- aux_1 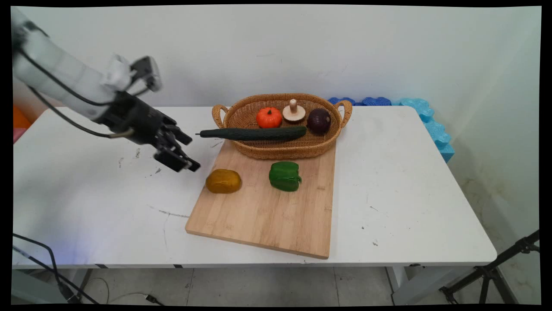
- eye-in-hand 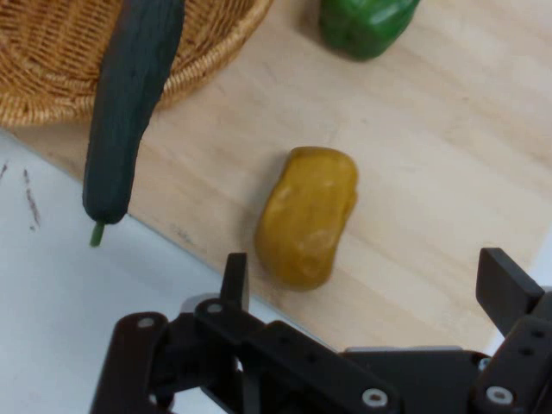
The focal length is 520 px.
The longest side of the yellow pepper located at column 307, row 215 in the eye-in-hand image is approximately 3 inches.
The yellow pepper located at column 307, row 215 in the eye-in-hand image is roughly 2 inches across.
